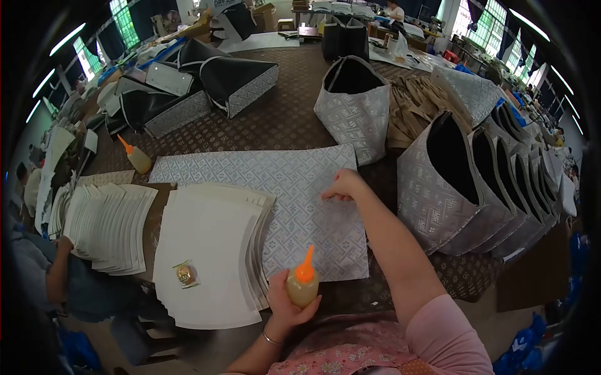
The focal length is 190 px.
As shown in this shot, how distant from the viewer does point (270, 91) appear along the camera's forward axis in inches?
28.17

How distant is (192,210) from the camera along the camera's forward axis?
16.99 inches

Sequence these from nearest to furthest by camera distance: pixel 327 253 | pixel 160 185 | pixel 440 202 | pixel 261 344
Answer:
pixel 440 202, pixel 261 344, pixel 327 253, pixel 160 185

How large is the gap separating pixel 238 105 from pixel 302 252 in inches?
21.19

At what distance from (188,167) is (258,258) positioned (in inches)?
14.62

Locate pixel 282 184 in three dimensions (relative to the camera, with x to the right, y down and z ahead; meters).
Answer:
(-0.052, -0.016, 0.504)

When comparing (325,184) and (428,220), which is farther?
(325,184)

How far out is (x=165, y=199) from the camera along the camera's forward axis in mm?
470

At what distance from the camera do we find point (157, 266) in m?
0.368

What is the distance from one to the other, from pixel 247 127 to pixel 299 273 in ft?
1.673

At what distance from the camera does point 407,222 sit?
1.228 ft

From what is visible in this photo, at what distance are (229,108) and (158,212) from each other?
405 millimetres

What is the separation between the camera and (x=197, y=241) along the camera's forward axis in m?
0.388

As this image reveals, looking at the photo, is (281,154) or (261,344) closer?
(261,344)

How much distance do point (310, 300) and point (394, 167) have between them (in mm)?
423

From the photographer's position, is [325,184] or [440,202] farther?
[325,184]

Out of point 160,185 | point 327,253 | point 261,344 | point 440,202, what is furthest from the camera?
point 160,185

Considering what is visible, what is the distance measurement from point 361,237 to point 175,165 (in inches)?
24.05

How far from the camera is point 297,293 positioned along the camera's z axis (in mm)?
293

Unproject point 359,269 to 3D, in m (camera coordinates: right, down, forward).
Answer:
(0.123, 0.172, 0.381)

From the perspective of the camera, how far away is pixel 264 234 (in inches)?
17.45

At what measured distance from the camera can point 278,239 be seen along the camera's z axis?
0.436m

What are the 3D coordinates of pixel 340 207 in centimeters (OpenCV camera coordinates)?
(9.4, 4.2, 47.5)
